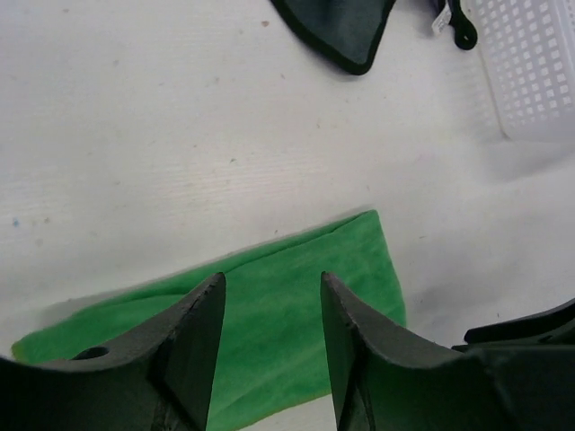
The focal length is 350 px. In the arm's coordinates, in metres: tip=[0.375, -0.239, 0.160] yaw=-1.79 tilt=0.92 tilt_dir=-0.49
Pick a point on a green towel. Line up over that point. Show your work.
Green towel: pixel (272, 364)
Where the gripper would land: (220, 253)
Offset right in the image ≈ 0.041 m
Offset up in the image ≈ -0.090 m
Image right, in the arm's axes = (cos(yaw), sin(yaw)) = (cos(-1.79), sin(-1.79)) = (-0.217, -0.976)
Image up, in the arm's axes = (-sin(yaw), cos(yaw)) = (0.976, -0.217)
Move = offset right × image right + offset up × image up = 0.041 × (-0.217, -0.976) + (-0.090) × (0.976, -0.217) = (-0.097, -0.020) m
New position = tip + move = (0.375, -0.239) + (-0.097, -0.020) = (0.278, -0.259) m
Length of the move = √((-0.097)² + (-0.020)²) = 0.099 m
Lined up already (within 0.02 m)? 0.099 ≥ 0.02, so no
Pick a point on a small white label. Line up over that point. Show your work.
Small white label: pixel (442, 21)
Where the gripper would land: (220, 253)
Offset right in the image ≈ 0.216 m
Offset up in the image ≈ 0.230 m
Image right, in the arm's axes = (cos(yaw), sin(yaw)) = (cos(-1.79), sin(-1.79)) = (-0.217, -0.976)
Image up, in the arm's axes = (-sin(yaw), cos(yaw)) = (0.976, -0.217)
Move = offset right × image right + offset up × image up = 0.216 × (-0.217, -0.976) + 0.230 × (0.976, -0.217) = (0.178, -0.261) m
New position = tip + move = (0.375, -0.239) + (0.178, -0.261) = (0.553, -0.500) m
Length of the move = √(0.178² + (-0.261)²) = 0.316 m
Lined up already (within 0.02 m)? 0.316 ≥ 0.02, so no
